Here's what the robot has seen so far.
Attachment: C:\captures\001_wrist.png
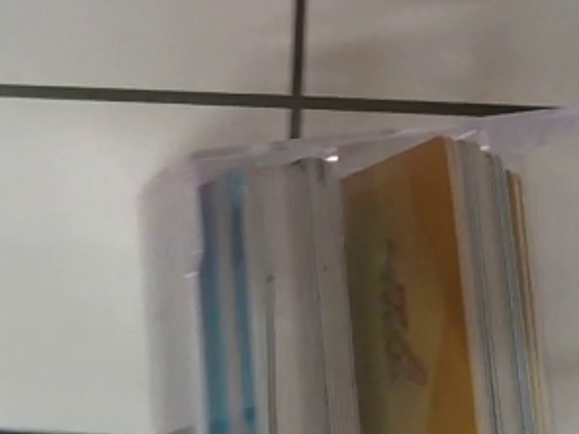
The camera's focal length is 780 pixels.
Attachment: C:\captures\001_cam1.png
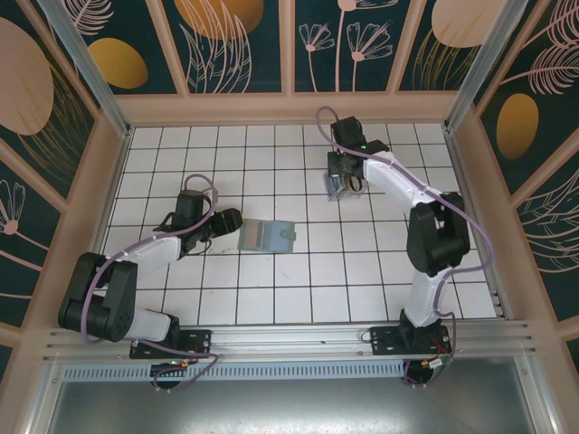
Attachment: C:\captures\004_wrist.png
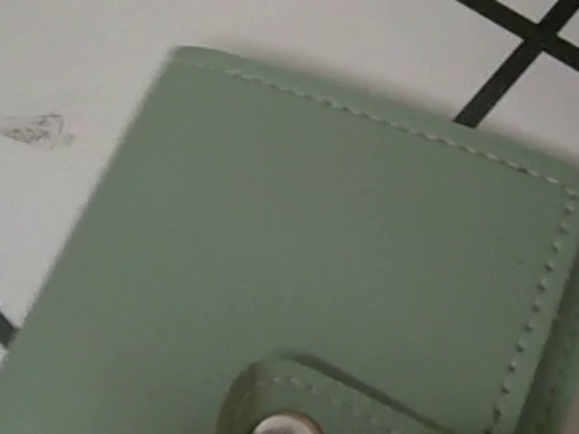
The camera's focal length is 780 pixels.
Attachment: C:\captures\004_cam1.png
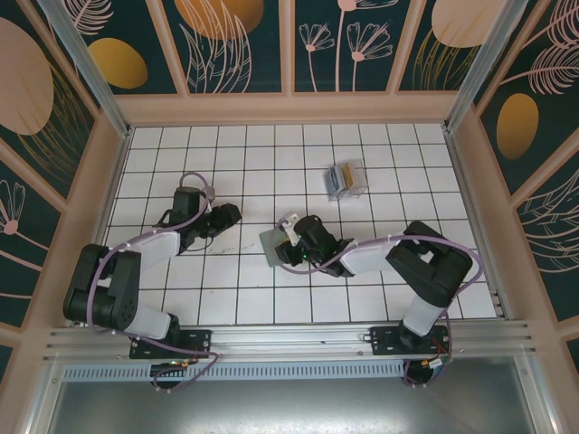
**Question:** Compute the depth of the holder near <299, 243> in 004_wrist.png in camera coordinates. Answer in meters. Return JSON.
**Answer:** {"value_m": 0.113}

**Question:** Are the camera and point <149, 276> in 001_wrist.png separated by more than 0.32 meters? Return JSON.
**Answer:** {"value": false}

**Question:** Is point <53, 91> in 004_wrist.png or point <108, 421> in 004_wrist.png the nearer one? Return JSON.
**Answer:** {"value": "point <108, 421> in 004_wrist.png"}

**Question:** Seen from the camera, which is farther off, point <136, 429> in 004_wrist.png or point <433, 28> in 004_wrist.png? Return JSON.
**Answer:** {"value": "point <433, 28> in 004_wrist.png"}

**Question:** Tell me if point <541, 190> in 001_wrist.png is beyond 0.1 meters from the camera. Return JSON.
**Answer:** {"value": true}

